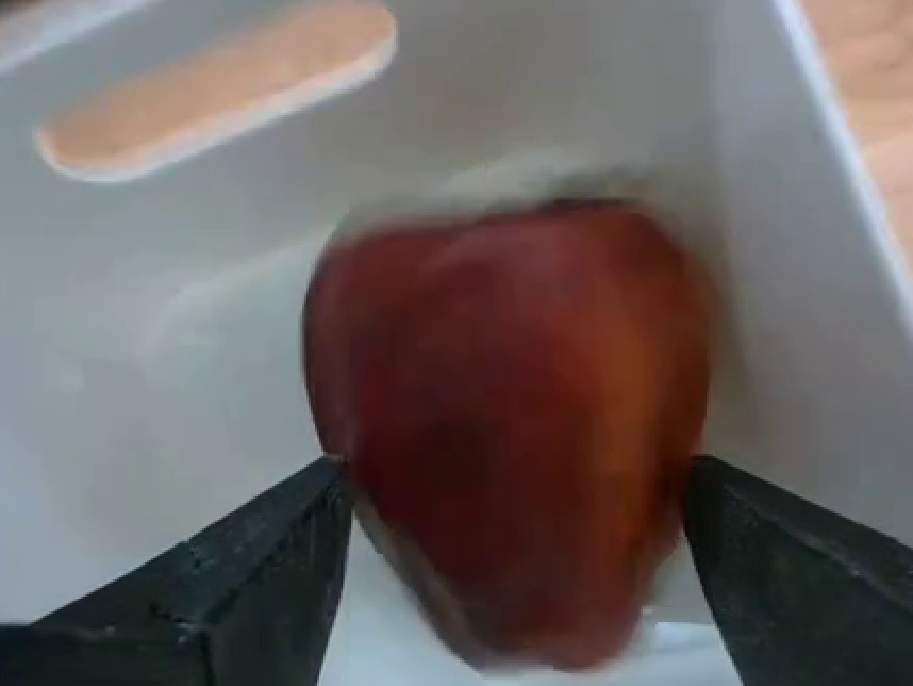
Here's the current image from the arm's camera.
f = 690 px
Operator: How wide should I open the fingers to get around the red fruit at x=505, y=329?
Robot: Around 5.9 cm across.
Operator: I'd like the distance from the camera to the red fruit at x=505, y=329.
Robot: About 9.8 cm from the camera.
